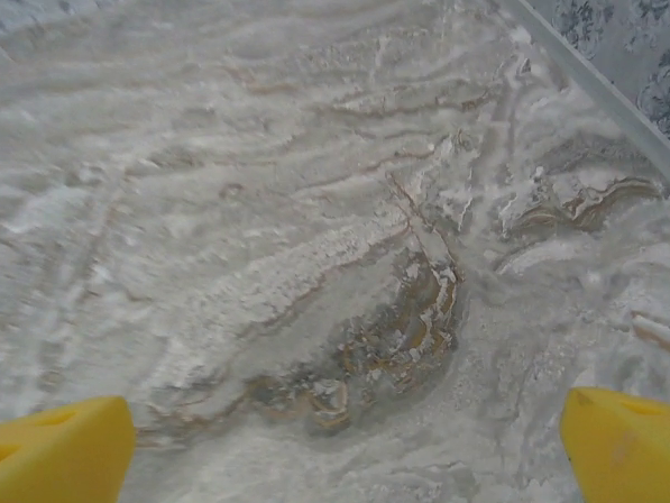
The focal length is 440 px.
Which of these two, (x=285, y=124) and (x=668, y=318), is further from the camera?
(x=285, y=124)

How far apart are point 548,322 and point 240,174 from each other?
191 millimetres

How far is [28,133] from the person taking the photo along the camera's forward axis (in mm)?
318

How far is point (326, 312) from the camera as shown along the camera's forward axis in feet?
0.72

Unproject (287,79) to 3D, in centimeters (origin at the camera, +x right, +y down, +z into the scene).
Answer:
(-3.4, -12.4, 31.5)

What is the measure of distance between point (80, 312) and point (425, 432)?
187 mm

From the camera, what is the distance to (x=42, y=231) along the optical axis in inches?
10.56

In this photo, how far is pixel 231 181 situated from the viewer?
10.64 inches

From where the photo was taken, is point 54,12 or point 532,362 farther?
point 54,12

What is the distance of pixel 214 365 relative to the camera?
0.21 m

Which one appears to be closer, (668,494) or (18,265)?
(668,494)

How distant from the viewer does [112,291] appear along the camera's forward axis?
0.787 feet

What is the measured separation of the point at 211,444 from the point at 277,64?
26.1 centimetres

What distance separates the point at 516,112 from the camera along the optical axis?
272mm

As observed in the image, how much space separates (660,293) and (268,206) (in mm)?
205

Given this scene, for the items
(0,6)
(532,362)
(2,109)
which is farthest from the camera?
(0,6)

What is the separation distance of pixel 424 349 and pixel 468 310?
2.9 cm

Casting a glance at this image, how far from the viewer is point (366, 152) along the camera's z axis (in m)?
0.27

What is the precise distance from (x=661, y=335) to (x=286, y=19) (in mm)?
335

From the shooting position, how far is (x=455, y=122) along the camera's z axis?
274 millimetres

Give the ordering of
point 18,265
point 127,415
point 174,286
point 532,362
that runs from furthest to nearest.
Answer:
1. point 18,265
2. point 174,286
3. point 532,362
4. point 127,415

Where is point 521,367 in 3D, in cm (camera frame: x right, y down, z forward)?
(8.3, 5.2, 19.3)

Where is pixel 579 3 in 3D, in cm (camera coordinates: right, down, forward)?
(19.8, -20.0, 34.5)
